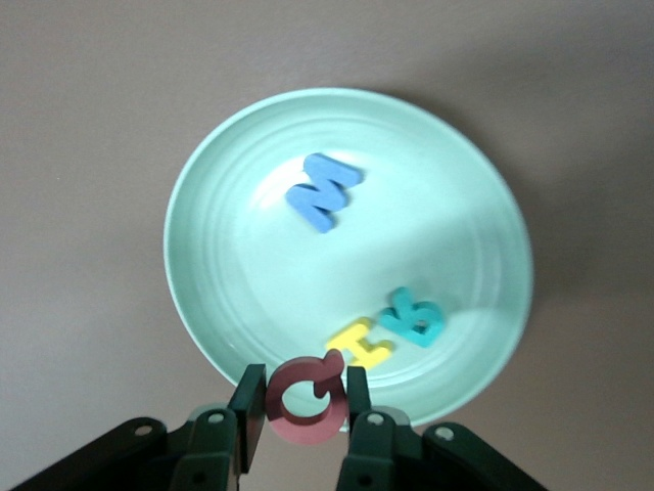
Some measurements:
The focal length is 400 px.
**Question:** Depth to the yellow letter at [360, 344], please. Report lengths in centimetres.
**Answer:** I'd estimate 24.1 centimetres.

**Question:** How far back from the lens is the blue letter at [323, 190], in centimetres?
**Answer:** About 21.7 centimetres.

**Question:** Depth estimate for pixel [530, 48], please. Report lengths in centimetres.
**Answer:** About 17.8 centimetres.

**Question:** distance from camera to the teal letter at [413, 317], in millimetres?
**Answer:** Maybe 227 millimetres.

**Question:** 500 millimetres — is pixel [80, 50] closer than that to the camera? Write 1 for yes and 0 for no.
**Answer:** 1

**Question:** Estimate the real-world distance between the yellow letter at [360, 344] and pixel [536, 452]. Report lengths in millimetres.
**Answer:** Looks like 136 millimetres.

